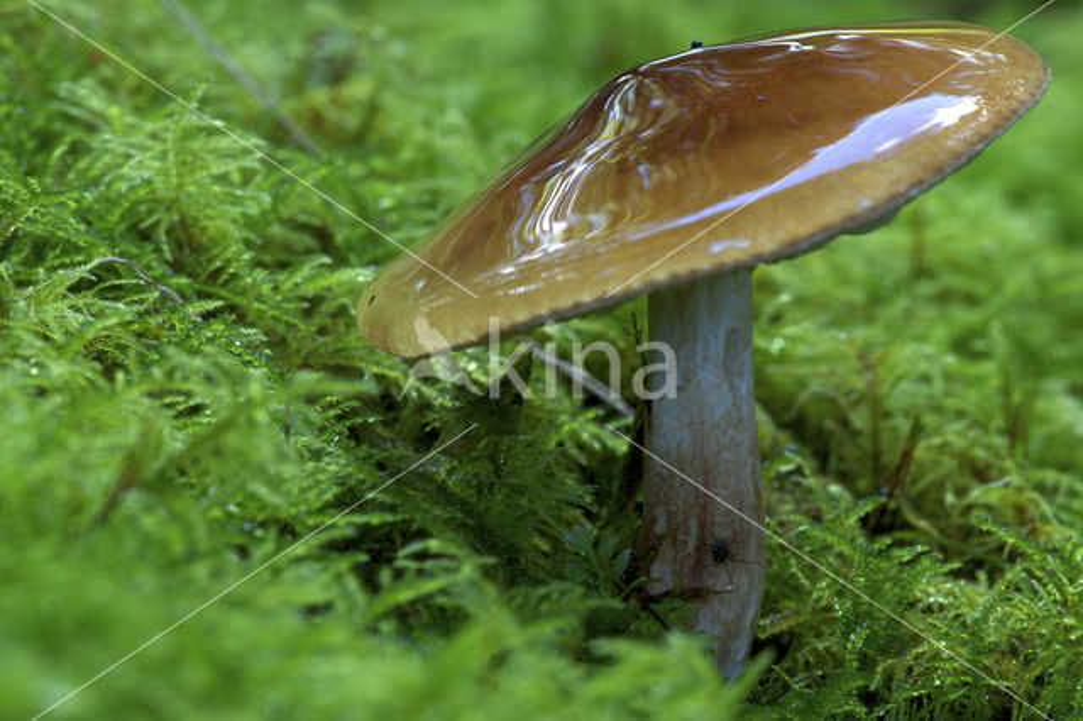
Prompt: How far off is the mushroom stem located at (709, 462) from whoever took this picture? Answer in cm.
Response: I'd say 14.7 centimeters.

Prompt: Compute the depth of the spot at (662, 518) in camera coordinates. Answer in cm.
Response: Around 14.8 centimeters.

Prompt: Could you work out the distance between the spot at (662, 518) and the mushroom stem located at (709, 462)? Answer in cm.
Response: I'd say 0.9 centimeters.

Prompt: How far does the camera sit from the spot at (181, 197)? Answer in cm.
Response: Around 17.5 centimeters.

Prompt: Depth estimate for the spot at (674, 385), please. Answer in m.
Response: Roughly 0.145 meters from the viewpoint.

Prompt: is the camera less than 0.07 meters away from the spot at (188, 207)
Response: no

